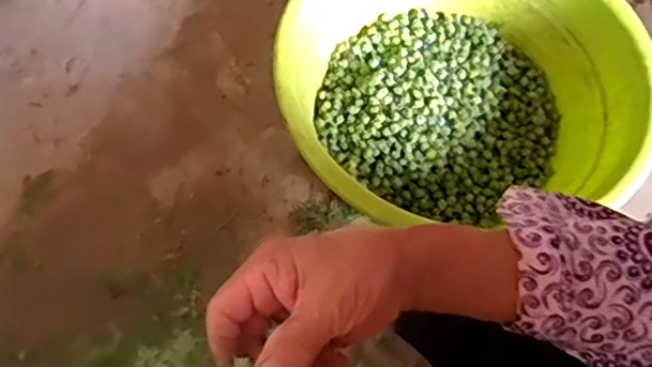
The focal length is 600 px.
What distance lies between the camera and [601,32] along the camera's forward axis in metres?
0.811

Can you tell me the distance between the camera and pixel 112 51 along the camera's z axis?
0.958m

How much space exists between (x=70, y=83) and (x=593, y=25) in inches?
30.39

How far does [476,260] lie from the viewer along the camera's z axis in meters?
0.336

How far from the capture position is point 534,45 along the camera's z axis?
0.907 meters

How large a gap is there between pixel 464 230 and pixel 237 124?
62.2cm

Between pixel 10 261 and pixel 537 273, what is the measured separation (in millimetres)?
719

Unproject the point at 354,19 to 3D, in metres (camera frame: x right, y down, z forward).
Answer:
(0.042, -0.247, 0.906)

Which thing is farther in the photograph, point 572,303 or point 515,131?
point 515,131

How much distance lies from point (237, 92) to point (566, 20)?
0.480 meters

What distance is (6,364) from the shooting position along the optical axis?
0.738 meters

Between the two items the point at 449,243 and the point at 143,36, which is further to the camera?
the point at 143,36

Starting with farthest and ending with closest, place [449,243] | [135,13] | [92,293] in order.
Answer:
1. [135,13]
2. [92,293]
3. [449,243]

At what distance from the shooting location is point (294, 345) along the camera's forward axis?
296 mm

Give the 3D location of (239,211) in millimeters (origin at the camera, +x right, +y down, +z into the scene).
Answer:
(-127, 39, 869)

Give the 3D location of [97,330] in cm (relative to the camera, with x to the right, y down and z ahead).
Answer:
(-29.5, 18.9, 76.6)

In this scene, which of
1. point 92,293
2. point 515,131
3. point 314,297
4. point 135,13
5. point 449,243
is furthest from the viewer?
point 135,13

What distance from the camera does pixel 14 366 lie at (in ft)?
2.419

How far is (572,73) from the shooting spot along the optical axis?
2.837 feet

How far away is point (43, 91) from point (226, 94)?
297mm

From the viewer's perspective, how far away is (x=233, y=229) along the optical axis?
858mm

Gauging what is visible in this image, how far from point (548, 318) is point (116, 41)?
0.840 meters

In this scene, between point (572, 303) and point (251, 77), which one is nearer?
point (572, 303)
